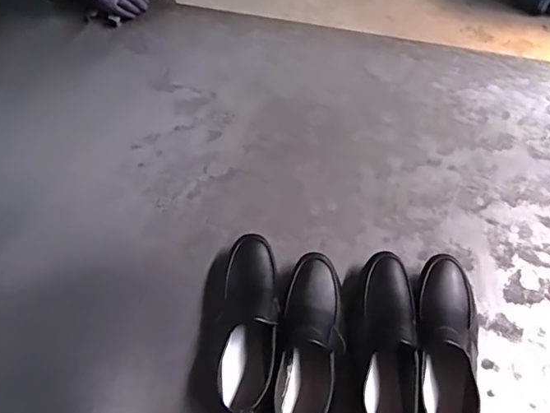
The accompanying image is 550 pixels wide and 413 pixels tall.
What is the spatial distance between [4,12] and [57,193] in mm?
550

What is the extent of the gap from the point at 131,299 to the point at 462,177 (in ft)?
2.05

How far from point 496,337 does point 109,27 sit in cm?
103.7

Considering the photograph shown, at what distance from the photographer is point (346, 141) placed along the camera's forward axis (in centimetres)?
97.1

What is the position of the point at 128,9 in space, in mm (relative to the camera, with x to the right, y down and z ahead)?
(-329, -444, 1195)

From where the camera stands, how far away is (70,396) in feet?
2.36

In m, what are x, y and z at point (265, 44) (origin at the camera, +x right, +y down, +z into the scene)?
(-0.020, -0.369, 1.174)

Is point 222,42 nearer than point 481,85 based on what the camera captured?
No

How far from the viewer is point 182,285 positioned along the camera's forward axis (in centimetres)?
80.7

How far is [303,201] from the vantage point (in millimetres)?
892

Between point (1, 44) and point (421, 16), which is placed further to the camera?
point (421, 16)

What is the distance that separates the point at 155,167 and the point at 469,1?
2.09 m

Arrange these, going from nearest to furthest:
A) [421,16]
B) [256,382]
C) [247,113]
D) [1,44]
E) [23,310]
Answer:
1. [256,382]
2. [23,310]
3. [247,113]
4. [1,44]
5. [421,16]

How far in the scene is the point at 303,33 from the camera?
3.956 ft

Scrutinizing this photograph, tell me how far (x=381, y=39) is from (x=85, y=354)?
0.90 meters

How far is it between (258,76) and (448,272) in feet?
1.96

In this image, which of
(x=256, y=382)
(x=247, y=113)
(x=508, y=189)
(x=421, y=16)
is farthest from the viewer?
(x=421, y=16)

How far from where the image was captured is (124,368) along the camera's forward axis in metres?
0.74

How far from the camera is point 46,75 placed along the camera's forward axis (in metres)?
1.11

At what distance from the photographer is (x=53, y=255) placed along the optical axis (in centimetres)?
85.8

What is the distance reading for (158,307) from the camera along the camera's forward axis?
0.79 metres

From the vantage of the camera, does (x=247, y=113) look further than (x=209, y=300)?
Yes

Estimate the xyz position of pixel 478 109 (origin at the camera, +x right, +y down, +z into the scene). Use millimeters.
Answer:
(423, -201, 1021)
